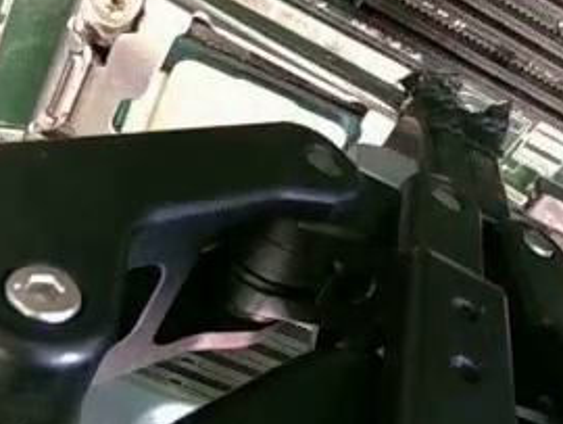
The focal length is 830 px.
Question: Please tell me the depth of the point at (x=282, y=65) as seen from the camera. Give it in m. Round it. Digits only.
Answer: 0.17

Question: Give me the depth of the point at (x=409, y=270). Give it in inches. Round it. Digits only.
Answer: 4

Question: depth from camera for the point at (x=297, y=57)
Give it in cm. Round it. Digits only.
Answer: 17

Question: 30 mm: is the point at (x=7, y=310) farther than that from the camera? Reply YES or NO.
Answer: YES

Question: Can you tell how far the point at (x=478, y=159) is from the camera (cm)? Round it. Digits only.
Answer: 14

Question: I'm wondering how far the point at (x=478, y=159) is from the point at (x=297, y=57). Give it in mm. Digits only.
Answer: 47

